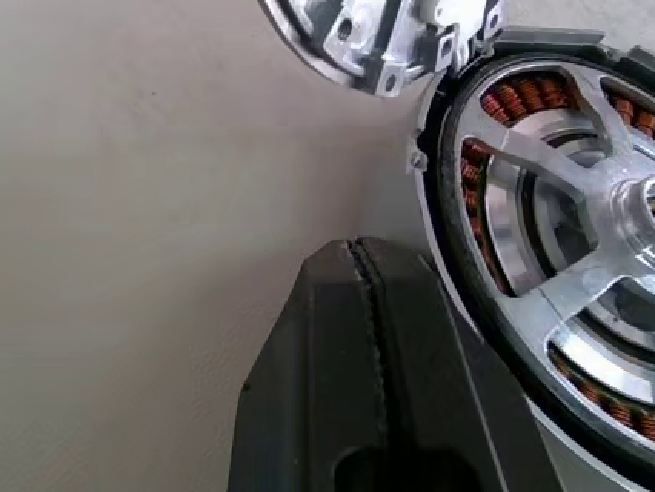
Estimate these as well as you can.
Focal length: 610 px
farthest of point x=448, y=280 and point x=503, y=403 - Point x=448, y=280.
point x=252, y=100 camera depth - 130 millimetres.
depth to point x=265, y=2 - 74 millimetres.
viewer distance to point x=128, y=274 - 105 millimetres.
true distance point x=252, y=100 to point x=448, y=280 - 62 millimetres.
